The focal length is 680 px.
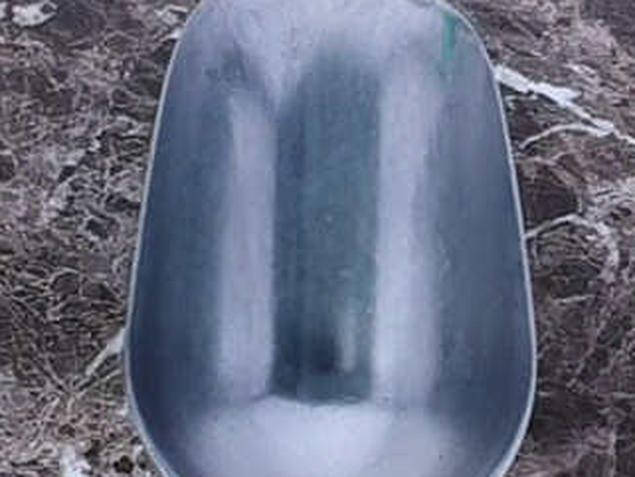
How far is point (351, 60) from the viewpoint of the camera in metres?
0.125

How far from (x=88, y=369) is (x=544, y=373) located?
0.152 m

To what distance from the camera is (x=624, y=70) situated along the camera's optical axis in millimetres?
287

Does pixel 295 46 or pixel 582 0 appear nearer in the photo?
pixel 295 46

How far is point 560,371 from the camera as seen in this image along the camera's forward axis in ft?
0.745

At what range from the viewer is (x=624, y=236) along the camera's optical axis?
9.98 inches

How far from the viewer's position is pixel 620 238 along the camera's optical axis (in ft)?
0.829

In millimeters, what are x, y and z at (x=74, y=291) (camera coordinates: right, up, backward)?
(-75, -16, -200)

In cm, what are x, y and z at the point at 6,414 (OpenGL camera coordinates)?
(-9.2, -5.2, -18.3)

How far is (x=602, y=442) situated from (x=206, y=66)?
19.0 cm

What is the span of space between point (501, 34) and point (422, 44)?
171 mm

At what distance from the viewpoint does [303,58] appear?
124mm

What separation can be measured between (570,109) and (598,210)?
0.046 meters

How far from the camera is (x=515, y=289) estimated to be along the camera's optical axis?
0.102m

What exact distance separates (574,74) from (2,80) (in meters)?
0.232

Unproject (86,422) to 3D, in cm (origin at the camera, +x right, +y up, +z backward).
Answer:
(-6.8, -5.4, -18.8)

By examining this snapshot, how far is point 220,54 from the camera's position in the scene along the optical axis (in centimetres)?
12.0

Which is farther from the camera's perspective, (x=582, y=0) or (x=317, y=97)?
(x=582, y=0)

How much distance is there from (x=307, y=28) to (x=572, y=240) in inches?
6.42

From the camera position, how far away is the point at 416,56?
0.404 feet
